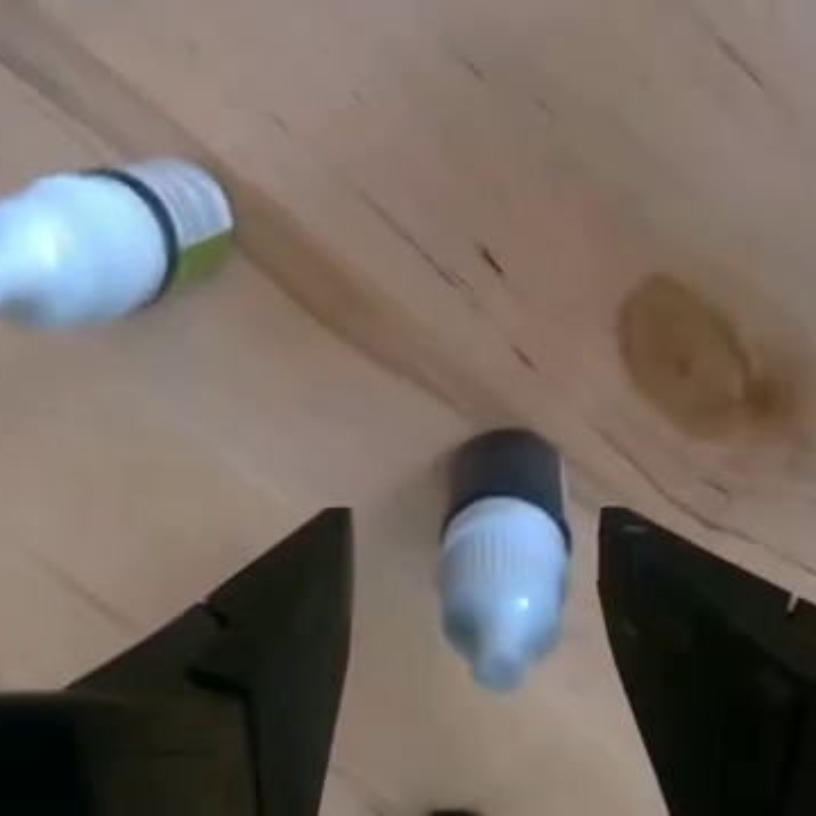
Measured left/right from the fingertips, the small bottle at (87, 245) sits 4.7 cm left.
